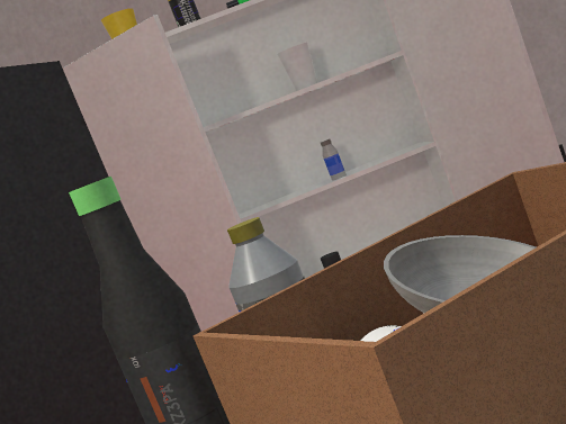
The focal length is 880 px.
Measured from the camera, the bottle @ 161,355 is 584mm away.
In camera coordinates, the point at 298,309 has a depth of 585mm.
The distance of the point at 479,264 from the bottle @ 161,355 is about 217mm.
